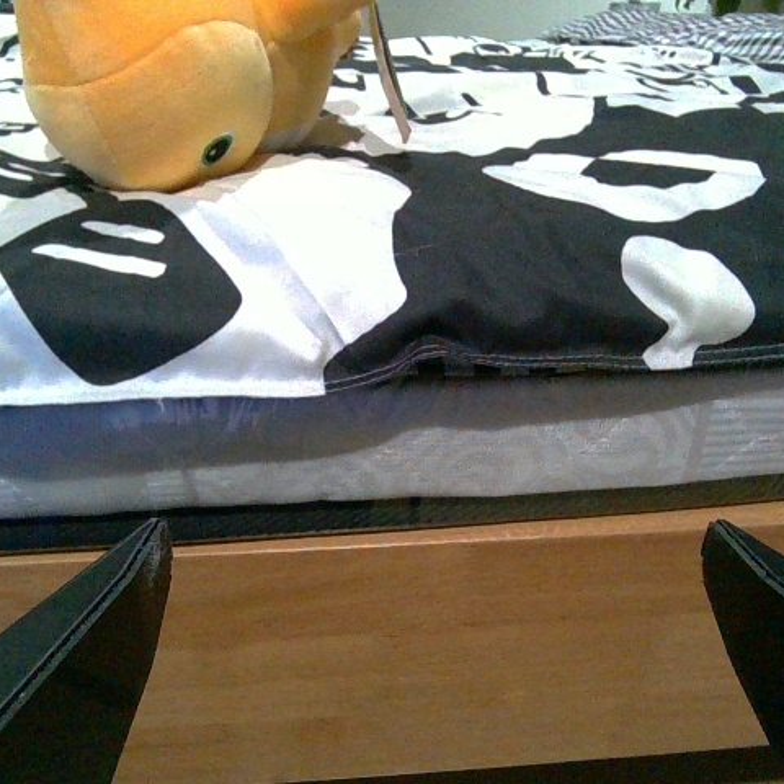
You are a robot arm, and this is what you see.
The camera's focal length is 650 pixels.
Centering the tool tip on the plush toy located at (155, 93) calls for a sideways translation of 9.4 centimetres left.
The camera depth at the plush toy located at (155, 93) is 24.7 centimetres.
To point straight at the plush toy located at (155, 93), the robot's hand shifts in its camera picture up.
